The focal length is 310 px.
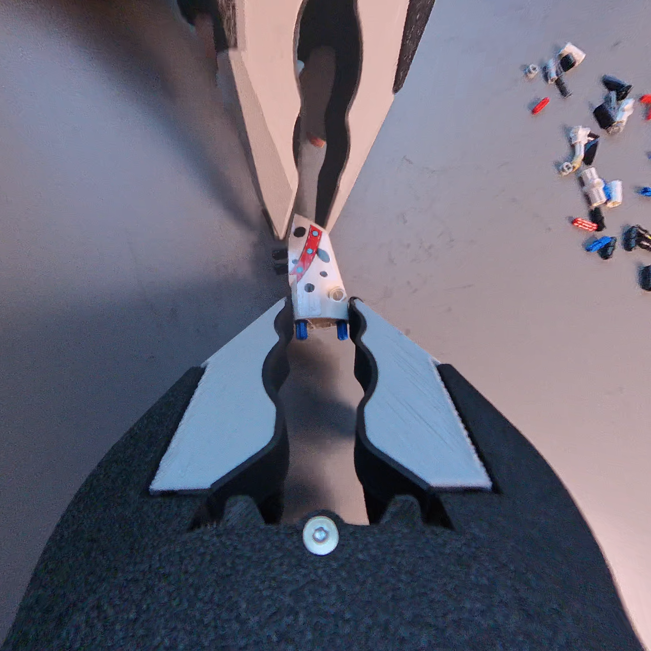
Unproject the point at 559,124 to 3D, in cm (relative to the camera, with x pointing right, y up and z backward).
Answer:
(16.6, 14.1, -22.7)

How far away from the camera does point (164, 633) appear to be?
4.0 cm

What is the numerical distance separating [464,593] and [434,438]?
3.1 centimetres

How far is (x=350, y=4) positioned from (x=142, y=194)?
0.378ft

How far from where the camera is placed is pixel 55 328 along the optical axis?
0.13m

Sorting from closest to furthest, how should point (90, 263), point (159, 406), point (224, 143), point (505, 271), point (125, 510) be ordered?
point (125, 510), point (159, 406), point (90, 263), point (224, 143), point (505, 271)

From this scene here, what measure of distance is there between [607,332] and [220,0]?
249 millimetres

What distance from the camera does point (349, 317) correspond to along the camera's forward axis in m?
0.13

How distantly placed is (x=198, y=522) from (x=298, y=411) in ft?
0.29

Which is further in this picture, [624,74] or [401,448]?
[624,74]

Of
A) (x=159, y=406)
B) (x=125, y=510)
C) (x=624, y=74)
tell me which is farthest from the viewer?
(x=624, y=74)

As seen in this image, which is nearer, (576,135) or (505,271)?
(505,271)

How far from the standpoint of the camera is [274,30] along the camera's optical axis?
10.1 centimetres

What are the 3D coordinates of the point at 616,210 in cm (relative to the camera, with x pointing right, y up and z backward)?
(20.2, 7.8, -22.1)

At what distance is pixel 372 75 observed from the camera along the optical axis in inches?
4.90

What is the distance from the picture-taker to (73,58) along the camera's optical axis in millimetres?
160

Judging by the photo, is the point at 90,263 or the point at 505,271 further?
the point at 505,271

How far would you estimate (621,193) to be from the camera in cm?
22.5

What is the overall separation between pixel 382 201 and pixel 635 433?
0.658 ft

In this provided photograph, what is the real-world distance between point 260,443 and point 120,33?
224 millimetres

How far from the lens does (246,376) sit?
90 millimetres

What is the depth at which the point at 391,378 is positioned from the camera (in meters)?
0.09

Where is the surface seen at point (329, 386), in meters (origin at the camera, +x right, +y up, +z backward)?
(0.002, -0.030, -0.151)
